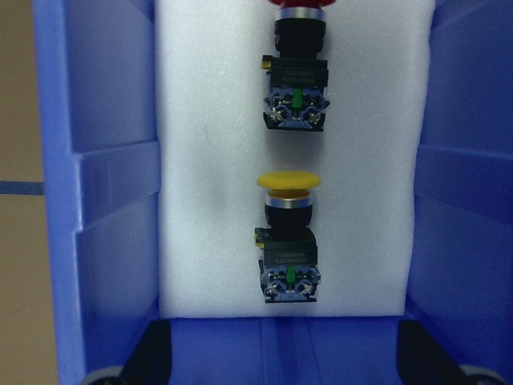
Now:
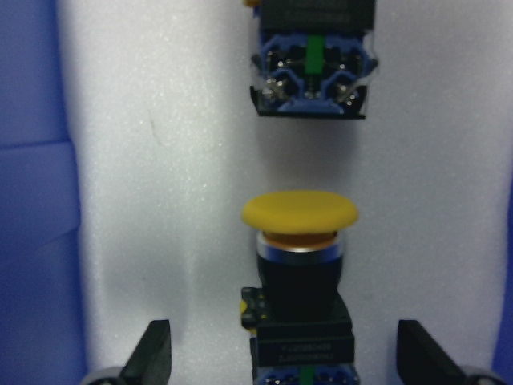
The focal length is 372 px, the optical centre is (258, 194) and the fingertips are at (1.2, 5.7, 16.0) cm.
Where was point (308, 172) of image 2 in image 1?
[295, 161]
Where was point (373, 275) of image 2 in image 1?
[333, 223]
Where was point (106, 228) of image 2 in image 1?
[175, 191]
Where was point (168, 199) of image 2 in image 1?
[213, 175]
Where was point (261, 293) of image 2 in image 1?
[266, 230]
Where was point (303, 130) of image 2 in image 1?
[291, 137]
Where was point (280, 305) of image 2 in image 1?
[277, 232]
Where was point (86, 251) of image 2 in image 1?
[163, 204]
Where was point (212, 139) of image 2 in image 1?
[240, 141]
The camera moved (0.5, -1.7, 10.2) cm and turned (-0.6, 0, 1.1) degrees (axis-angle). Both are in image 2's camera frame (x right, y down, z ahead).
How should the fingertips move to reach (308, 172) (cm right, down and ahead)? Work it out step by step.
Match in image 1: (295, 161)
Lens distortion: small
With the camera's turn undone = (295, 161) rotated by (0.6, 0, -1.1) degrees = (294, 156)
Disparity in y = 156 - 172 = -16 px
Pixels from centre = 156 - 194 = -38 px
Depth = (focal length * move down - pixels from centre * move ahead) / disparity = (372 * (-1.7) - (-38) * 10.2) / (-16) = (-632.4 - (-387.6)) / (-16) = -244.8 / (-16) = 15.3 cm
Right of the camera = (x - centre x) * depth / focal length = (308 - 258) * 15.3 / 372 = 2.1 cm
Down from the camera = (y - centre y) * depth / focal length = (172 - 194) * 15.3 / 372 = -0.9 cm
From the fingertips = (right, down, depth) - fingertips = (2.1, -0.9, 15.3) - (1.2, 5.7, 16.0) = (0.9, -6.6, -0.7) cm
Between the fingers? no
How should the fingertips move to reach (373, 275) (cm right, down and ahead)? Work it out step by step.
Match in image 1: (333, 223)
Lens distortion: small
With the camera's turn undone = (333, 223) rotated by (0.6, 0, -1.1) degrees = (333, 218)
Disparity in y = 218 - 275 = -57 px
Pixels from centre = 218 - 194 = 24 px
Depth = (focal length * move down - pixels from centre * move ahead) / disparity = (372 * (-1.7) - 24 * 10.2) / (-57) = (-632.4 - 244.8) / (-57) = -877.2 / (-57) = 15.4 cm
Right of the camera = (x - centre x) * depth / focal length = (373 - 258) * 15.4 / 372 = 4.8 cm
Down from the camera = (y - centre y) * depth / focal length = (275 - 194) * 15.4 / 372 = 3.4 cm
From the fingertips = (right, down, depth) - fingertips = (4.8, 3.4, 15.4) - (1.2, 5.7, 16.0) = (3.6, -2.3, -0.6) cm
Between the fingers? no
